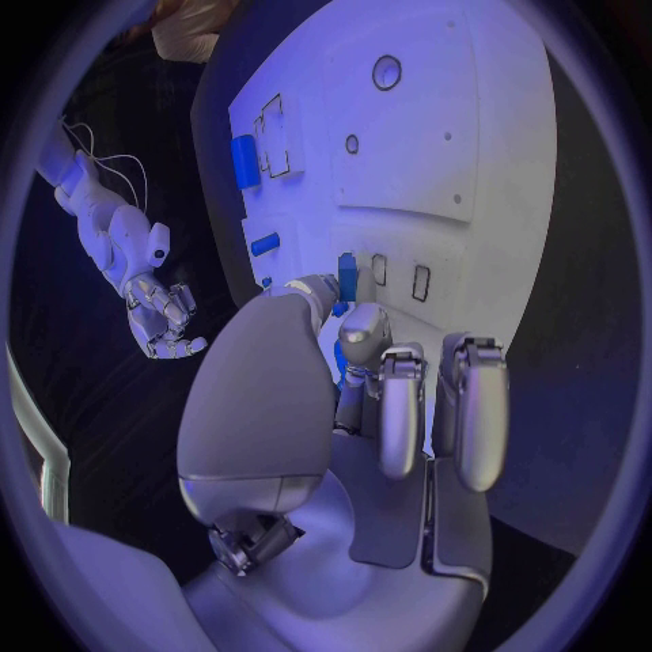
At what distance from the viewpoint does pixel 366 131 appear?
0.350ft

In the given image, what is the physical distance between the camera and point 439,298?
125 mm

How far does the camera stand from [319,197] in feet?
0.56

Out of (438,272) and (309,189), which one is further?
(309,189)

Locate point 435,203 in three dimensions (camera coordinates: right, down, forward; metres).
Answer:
(0.069, -0.064, 0.099)

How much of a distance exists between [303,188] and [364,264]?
3.85 inches

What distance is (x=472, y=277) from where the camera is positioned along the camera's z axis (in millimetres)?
106

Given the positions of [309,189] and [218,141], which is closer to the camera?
[309,189]

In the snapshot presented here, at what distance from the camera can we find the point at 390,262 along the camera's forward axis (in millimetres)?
143

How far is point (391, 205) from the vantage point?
12.1 centimetres

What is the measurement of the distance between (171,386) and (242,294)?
0.75 metres

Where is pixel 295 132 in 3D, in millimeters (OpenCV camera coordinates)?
(-34, -157, 146)

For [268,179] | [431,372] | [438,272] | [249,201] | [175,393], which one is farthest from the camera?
[175,393]

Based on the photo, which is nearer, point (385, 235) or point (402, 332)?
point (385, 235)

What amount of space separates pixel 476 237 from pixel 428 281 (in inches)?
1.73

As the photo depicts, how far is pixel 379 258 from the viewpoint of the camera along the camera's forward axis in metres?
0.15

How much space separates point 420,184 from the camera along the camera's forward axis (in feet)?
0.33

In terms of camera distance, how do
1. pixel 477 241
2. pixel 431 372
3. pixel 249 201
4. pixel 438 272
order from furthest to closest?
1. pixel 249 201
2. pixel 431 372
3. pixel 438 272
4. pixel 477 241

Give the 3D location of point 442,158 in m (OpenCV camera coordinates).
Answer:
(0.070, -0.084, 0.084)

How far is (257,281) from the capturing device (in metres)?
0.33

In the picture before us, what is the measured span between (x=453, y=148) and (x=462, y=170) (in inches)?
0.48

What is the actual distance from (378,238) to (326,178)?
0.07 meters

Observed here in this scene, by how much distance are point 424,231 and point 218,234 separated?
52.9 cm
